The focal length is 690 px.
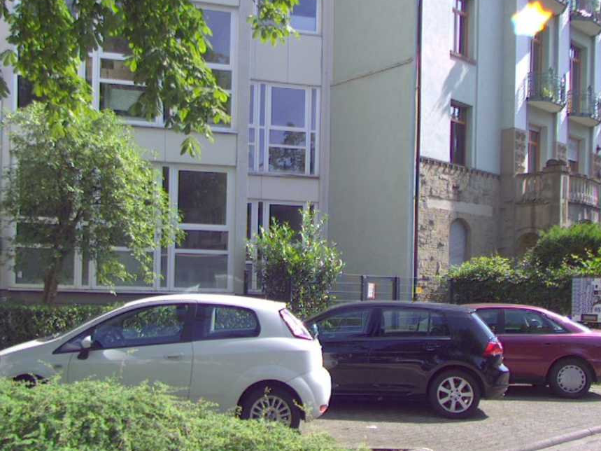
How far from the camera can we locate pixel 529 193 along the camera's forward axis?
2446 centimetres

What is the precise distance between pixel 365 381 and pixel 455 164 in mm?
14686

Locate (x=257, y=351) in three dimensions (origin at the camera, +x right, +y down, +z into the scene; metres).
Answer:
(-0.44, 1.23, 6.97)

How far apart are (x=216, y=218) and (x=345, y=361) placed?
10.1m

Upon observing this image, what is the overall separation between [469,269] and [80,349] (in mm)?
14789

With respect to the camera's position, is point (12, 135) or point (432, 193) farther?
point (432, 193)

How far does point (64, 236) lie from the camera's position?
1223 cm

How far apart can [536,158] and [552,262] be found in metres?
8.62

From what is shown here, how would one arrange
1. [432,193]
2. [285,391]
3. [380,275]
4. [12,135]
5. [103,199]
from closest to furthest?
[285,391]
[12,135]
[103,199]
[380,275]
[432,193]

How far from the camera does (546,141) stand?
2683 centimetres

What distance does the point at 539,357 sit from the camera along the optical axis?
441 inches

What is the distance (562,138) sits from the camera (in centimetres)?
2709

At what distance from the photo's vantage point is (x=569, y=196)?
941 inches

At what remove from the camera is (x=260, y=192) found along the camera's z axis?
2249cm

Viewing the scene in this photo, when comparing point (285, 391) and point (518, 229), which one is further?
point (518, 229)

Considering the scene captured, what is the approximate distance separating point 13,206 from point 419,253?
12385 millimetres

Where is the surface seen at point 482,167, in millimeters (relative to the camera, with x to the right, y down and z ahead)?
(5849, -1759, 23922)

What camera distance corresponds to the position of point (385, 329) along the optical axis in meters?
10.1

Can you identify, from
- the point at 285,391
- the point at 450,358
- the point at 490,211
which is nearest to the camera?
the point at 285,391

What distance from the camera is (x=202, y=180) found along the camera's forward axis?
1937 centimetres

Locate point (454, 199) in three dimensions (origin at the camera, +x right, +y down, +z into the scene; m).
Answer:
(4.76, -0.73, 22.79)

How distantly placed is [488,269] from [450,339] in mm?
11242

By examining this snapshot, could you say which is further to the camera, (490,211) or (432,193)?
(490,211)
